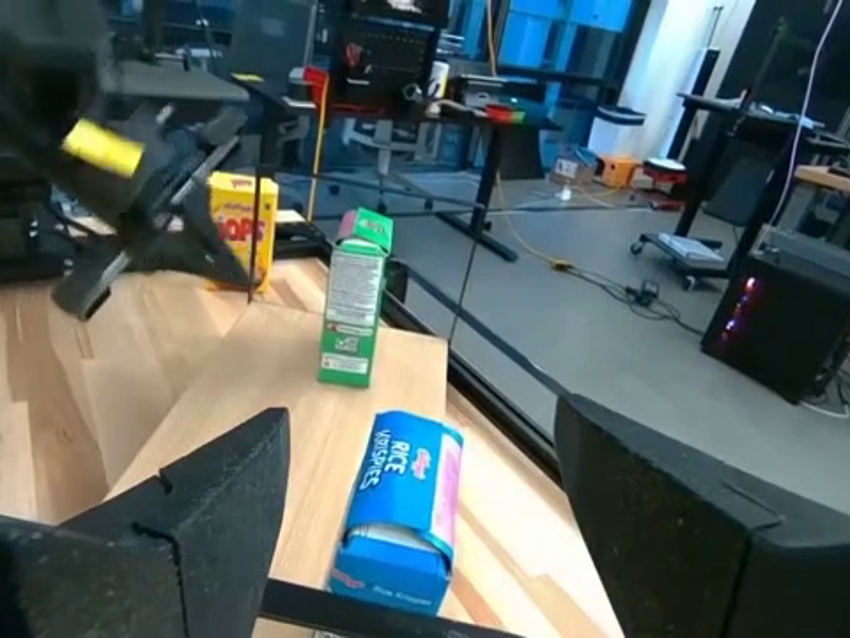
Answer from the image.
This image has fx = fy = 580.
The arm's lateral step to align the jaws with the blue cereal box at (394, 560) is 0.004 metres left.
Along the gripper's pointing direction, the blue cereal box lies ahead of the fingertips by 0.042 metres.
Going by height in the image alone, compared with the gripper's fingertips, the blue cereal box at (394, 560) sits lower.
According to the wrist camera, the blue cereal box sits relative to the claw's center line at 0.074 metres down.
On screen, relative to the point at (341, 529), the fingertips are higher.
